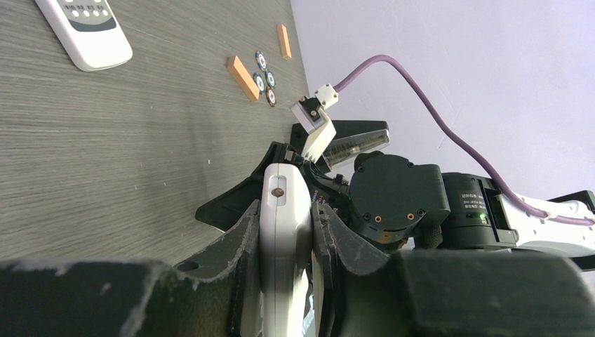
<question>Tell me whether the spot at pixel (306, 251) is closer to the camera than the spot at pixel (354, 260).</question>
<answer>no</answer>
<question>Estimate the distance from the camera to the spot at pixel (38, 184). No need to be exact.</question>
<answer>~8 inches</answer>
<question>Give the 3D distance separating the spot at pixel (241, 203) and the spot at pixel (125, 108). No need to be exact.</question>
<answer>~5 inches</answer>
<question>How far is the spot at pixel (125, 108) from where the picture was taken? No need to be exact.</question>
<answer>~11 inches</answer>
